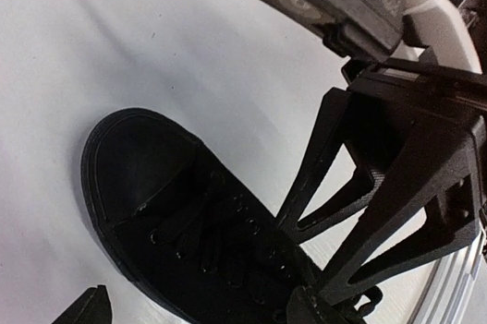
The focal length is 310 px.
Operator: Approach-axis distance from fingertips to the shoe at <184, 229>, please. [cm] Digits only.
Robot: 6.1
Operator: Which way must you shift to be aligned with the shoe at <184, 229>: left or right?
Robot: left
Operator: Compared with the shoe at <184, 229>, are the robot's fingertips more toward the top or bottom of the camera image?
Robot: bottom
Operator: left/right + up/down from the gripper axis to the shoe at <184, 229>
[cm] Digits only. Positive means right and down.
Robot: (-1.1, 2.2)
